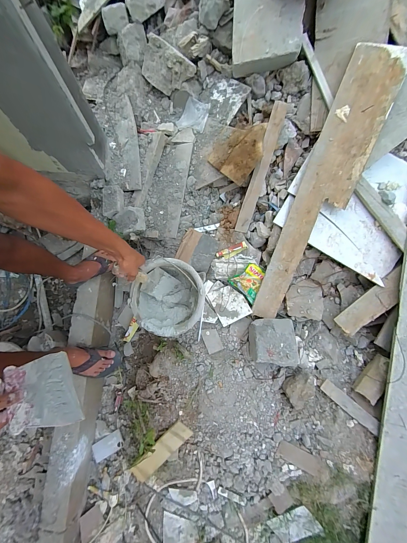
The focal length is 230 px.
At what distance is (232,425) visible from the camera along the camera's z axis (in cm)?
82.7

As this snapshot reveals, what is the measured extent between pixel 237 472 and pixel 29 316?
3.808ft

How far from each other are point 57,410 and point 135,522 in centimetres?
82.9

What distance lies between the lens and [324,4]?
794mm

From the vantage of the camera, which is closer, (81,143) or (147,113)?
(81,143)

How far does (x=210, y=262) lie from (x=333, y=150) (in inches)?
22.49

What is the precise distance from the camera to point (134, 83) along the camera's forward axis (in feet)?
3.195

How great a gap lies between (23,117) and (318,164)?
3.313 ft

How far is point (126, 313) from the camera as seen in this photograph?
1063 mm

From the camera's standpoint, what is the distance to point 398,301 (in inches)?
32.96

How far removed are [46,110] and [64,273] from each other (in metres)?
0.530

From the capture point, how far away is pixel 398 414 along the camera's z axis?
804mm

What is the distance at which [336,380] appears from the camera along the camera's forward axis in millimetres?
896

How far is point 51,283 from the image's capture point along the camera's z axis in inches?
45.08

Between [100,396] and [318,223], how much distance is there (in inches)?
46.99

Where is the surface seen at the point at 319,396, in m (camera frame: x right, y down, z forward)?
(0.437, 0.484, 0.880)

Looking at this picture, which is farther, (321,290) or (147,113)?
(147,113)

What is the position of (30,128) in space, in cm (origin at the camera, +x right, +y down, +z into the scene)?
(-60.5, -49.2, 75.8)

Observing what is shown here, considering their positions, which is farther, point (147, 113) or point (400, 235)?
point (147, 113)

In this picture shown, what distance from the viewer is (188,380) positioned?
825mm

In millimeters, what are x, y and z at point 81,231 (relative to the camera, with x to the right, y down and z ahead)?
(-238, -75, 423)
